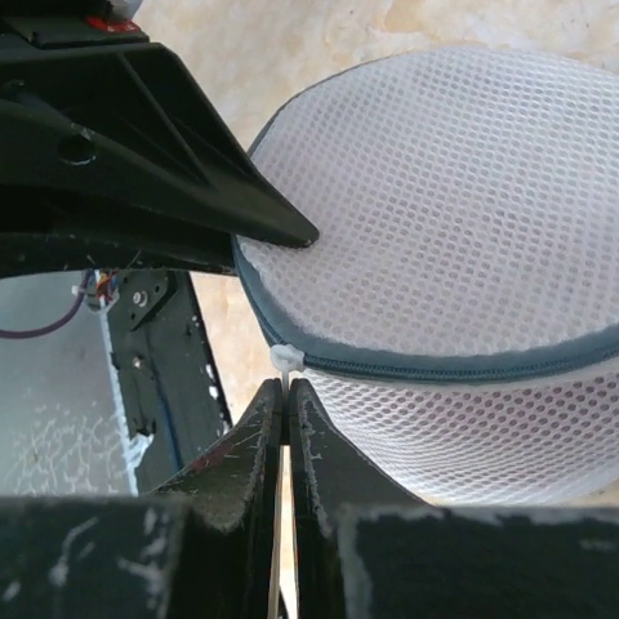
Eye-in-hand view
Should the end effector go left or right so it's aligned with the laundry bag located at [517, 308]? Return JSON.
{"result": "right"}

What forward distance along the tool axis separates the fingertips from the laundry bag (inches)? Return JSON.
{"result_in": 0.6}

